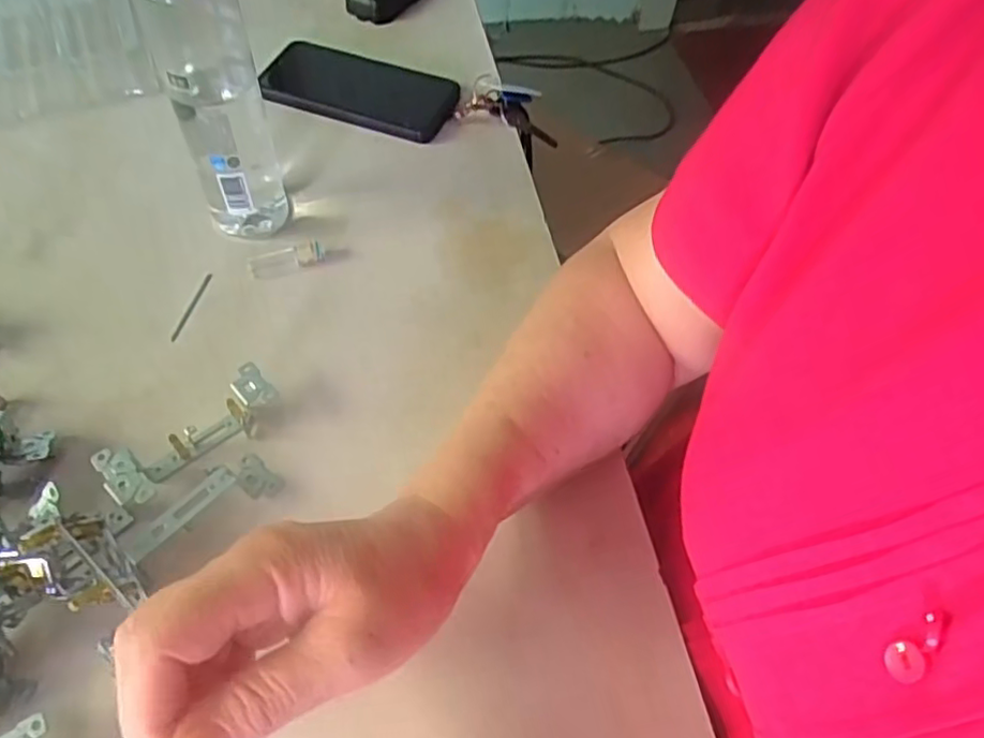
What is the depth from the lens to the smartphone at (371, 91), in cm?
55.5
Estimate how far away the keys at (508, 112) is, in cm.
57.0
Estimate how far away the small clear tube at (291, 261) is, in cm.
46.3
